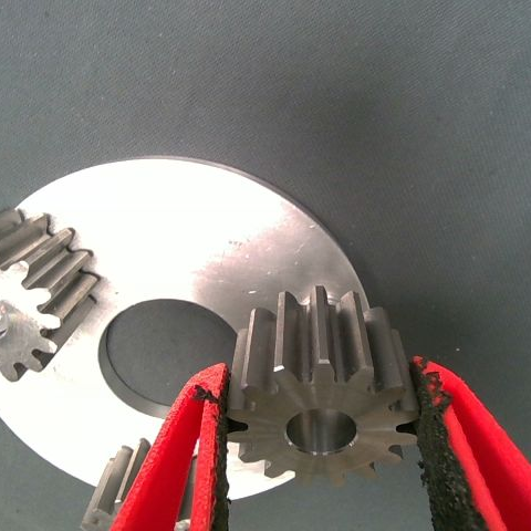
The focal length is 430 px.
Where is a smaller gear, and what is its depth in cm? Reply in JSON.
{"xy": [321, 403], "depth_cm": 8.4}
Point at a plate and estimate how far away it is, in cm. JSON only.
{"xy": [199, 242], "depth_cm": 12.9}
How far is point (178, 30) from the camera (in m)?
0.114
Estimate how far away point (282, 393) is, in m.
0.083
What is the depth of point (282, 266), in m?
0.133
